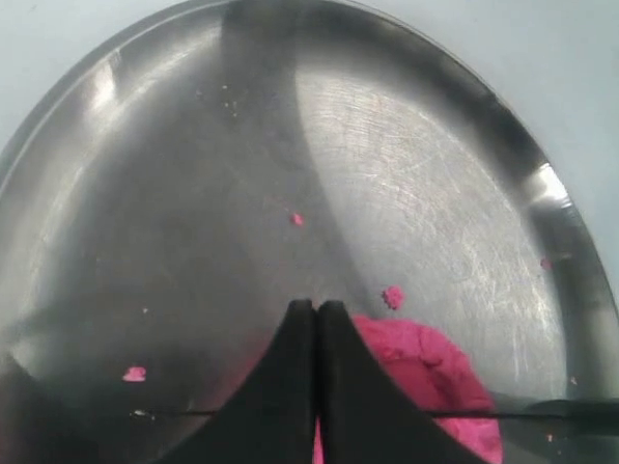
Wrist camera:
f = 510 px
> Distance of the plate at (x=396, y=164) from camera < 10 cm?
nope
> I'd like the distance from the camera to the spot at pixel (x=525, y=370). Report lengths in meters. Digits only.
0.220
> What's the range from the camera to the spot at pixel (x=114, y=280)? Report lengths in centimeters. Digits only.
14.4
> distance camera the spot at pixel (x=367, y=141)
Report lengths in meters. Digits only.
0.207
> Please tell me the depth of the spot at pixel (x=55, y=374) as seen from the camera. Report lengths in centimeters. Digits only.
13.1
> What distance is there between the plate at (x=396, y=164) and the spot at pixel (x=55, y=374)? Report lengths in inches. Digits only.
5.6
